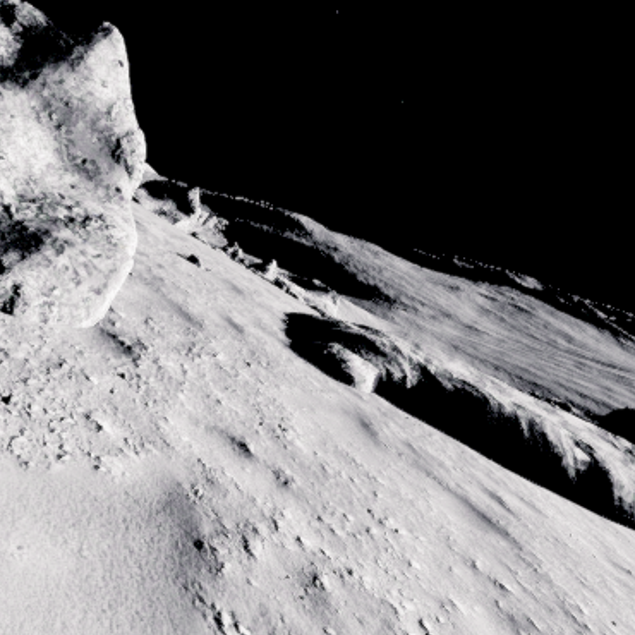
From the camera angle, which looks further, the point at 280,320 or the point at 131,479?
the point at 280,320

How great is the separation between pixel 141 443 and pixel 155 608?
1.25 metres

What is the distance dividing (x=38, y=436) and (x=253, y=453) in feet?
5.26

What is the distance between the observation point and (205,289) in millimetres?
9476

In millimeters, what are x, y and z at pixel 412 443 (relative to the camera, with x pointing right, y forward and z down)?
(1297, 7376, 1606)

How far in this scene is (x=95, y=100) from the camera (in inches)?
239

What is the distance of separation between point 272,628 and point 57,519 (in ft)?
3.43

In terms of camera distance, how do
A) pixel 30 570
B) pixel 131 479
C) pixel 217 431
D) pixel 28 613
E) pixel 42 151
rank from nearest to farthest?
pixel 28 613
pixel 30 570
pixel 131 479
pixel 217 431
pixel 42 151

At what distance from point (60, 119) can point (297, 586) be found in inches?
199

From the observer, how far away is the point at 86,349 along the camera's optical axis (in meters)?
4.43

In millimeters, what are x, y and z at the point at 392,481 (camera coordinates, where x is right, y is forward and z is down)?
(756, 5460, 1525)

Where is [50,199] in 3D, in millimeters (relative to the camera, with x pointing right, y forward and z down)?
(-2387, 5307, -1113)

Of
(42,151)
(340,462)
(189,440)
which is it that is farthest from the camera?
(42,151)

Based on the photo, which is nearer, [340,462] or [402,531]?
[402,531]

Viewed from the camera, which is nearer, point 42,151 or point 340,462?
point 340,462

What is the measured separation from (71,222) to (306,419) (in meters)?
2.88

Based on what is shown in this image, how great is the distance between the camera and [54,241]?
4819mm

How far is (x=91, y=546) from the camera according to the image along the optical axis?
2.60 m

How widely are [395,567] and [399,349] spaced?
21.5 ft

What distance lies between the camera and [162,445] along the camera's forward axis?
3708 millimetres

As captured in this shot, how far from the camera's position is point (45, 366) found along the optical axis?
383 cm

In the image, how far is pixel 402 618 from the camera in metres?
3.37

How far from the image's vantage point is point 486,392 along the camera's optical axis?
34.3ft
